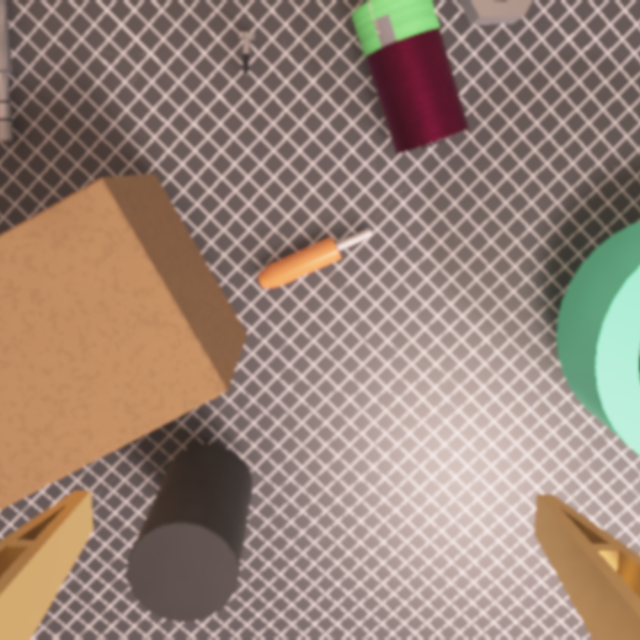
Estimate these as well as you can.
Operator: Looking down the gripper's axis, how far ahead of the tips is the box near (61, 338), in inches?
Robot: The box near (61, 338): 4.1 inches.
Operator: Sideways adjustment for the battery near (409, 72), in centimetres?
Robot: Around 3.8 centimetres right.
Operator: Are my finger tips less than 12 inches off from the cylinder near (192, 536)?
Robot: yes
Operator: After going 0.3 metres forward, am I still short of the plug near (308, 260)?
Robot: no
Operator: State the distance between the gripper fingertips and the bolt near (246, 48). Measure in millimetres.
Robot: 226 millimetres in a straight line.
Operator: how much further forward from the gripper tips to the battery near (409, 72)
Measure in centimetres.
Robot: Close to 15.9 centimetres.
